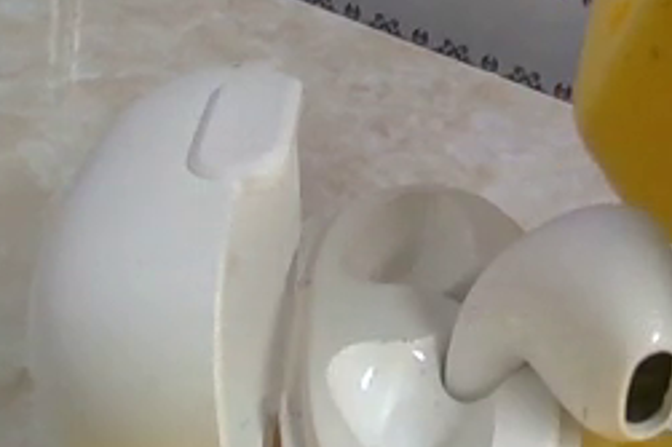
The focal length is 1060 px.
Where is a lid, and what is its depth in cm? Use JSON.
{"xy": [170, 258], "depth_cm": 6.5}
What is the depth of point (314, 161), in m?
0.595
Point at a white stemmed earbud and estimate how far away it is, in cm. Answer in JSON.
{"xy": [579, 303], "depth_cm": 7.1}
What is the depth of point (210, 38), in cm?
69.1
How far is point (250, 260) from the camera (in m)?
0.070
